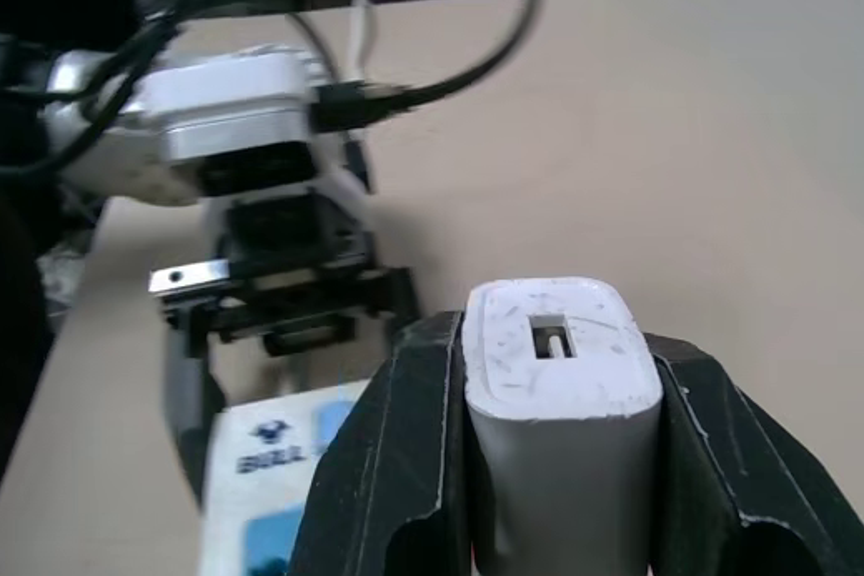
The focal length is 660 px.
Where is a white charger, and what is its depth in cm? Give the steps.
Location: (561, 383)
Edges: (488, 473), (653, 462)
Size in the image = sqrt((653 - 488)^2 + (473 - 462)^2) = 165 px
Physical size: about 1.8 cm
Depth = focal length * physical size / size in the image = 660 * 1.8 / 165 = 7.2 cm
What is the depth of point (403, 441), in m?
0.06
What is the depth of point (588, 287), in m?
0.09
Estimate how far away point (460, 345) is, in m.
0.08
